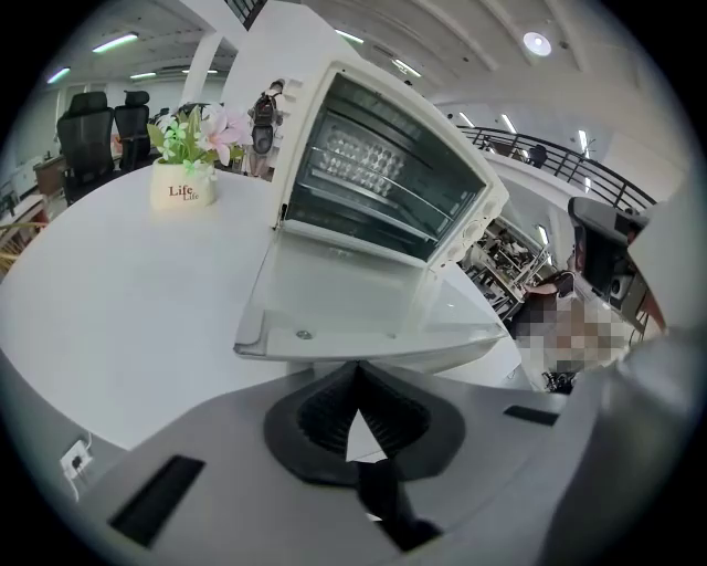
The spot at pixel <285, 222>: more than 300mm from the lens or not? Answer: No
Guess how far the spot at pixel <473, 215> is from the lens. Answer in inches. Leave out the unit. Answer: 10.9
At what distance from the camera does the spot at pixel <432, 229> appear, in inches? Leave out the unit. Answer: 13.8
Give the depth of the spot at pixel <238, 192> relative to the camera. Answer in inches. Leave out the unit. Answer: 12.1
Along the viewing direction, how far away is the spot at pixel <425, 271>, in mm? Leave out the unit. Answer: 359
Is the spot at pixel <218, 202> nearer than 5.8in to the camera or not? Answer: No
